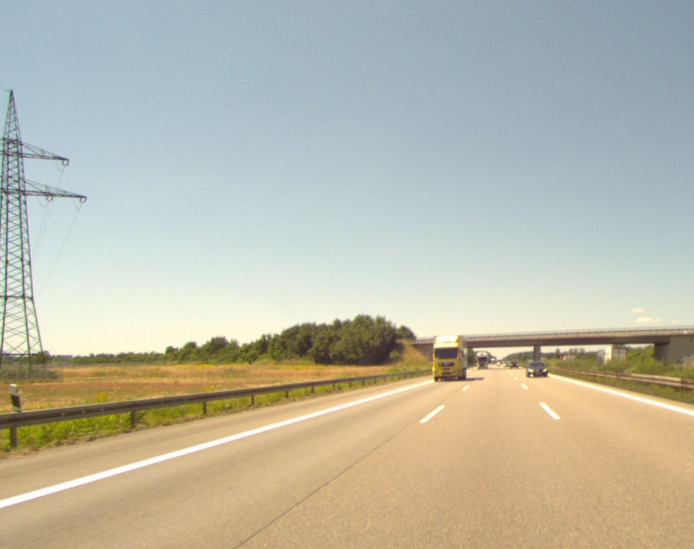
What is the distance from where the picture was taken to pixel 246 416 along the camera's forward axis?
21.1 metres

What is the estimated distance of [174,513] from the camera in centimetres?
731

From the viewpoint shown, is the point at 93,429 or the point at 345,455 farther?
the point at 93,429

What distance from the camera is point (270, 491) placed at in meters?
8.18

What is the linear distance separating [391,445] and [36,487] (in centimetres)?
570

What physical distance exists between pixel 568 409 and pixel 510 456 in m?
9.29

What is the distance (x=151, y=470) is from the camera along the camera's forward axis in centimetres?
1100

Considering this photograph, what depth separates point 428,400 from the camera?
24.9 meters

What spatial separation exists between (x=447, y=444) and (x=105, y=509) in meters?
6.06

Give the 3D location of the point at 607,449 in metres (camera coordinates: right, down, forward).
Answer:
(4.70, 3.09, 9.75)

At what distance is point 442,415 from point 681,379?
9431 millimetres

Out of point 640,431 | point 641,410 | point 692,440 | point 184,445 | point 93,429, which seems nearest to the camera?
point 692,440

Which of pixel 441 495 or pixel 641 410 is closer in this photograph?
pixel 441 495

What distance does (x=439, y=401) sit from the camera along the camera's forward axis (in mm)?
23846

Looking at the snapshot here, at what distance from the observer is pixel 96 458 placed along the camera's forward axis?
1266 centimetres

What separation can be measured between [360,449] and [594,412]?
8413mm

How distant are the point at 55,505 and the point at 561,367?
5820cm

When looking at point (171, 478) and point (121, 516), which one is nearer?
point (121, 516)

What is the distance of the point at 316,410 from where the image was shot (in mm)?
22666

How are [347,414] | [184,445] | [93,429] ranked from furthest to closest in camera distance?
[347,414] → [93,429] → [184,445]

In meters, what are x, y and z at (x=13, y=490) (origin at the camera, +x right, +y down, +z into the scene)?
(-4.62, 3.20, 9.76)

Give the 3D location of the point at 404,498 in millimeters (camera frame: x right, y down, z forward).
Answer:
(732, 2738, 7100)

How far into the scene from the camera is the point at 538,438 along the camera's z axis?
11567 mm
